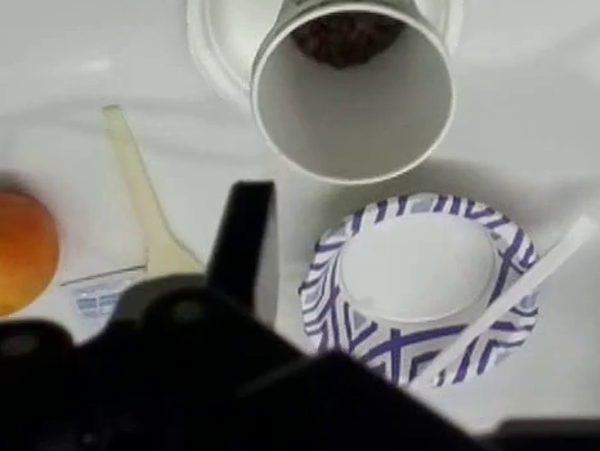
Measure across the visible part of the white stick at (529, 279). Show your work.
Physical size: about 14.4 cm
Endpoints: (428, 378), (592, 220)
Size in pixels = sqrt((592 - 428)^2 + (378 - 220)^2) = 228 px
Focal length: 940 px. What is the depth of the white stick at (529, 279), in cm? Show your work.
Distance = focal length * physical size / size in pixels = 940 * 14.4 / 228 = 59.4 cm
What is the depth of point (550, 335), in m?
0.636
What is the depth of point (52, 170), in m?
0.559
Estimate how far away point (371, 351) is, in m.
0.608
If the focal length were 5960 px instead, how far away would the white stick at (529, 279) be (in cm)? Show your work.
Distance = focal length * physical size / size in pixels = 5960 * 14.4 / 228 = 376.4 cm
